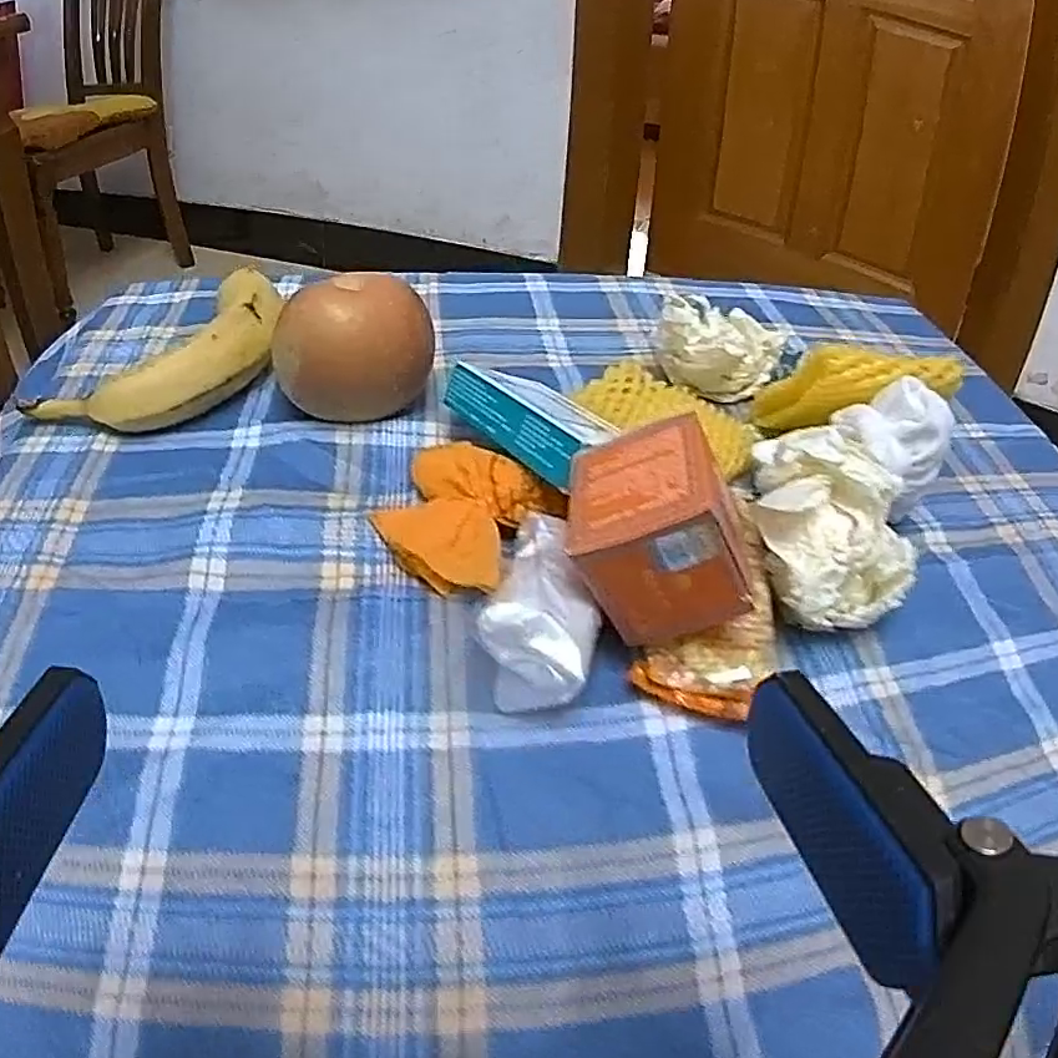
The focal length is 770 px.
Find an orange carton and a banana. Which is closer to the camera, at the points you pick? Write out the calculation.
Orange carton: pixel (659, 550), depth ≈ 20.3 cm
Banana: pixel (223, 358), depth ≈ 34.2 cm
Comparison: 20.3 < 34.2
Answer: orange carton
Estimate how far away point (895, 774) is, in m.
0.08
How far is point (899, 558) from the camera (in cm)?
22.6
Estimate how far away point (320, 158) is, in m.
1.67
